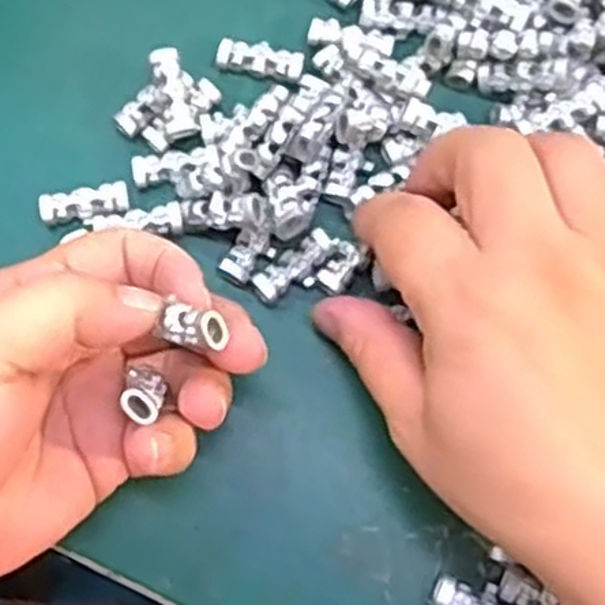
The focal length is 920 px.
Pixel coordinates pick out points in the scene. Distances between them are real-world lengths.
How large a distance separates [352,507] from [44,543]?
0.097 m

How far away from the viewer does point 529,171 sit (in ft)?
0.837

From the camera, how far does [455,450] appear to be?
0.244m

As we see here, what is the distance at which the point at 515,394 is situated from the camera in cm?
23.1

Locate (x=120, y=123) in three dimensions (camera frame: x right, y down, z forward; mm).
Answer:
(-63, -62, 309)

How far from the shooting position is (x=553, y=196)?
0.836 ft

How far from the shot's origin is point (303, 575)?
289 millimetres

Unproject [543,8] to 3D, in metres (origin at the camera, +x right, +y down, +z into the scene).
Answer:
(0.080, -0.099, 0.318)

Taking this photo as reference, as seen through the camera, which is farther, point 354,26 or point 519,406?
point 354,26

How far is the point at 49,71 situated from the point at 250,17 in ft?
0.243

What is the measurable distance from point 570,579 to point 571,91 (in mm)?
159

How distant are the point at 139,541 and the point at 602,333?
0.150m

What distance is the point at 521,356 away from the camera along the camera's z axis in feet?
0.757

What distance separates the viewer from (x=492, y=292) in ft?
0.774

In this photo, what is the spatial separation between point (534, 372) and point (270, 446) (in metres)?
0.100

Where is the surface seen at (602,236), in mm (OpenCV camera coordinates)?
(79, -18, 255)

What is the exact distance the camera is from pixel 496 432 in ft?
0.772

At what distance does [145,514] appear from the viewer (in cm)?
28.9

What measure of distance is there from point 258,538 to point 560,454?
10.4cm
